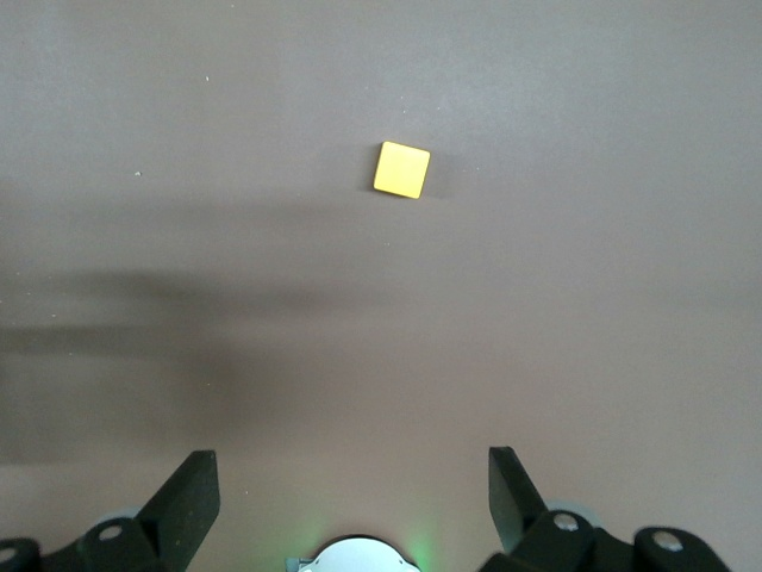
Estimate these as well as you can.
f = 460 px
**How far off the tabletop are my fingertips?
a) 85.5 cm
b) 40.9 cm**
b)

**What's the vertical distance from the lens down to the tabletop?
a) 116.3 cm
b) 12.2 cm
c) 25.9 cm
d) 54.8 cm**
d)

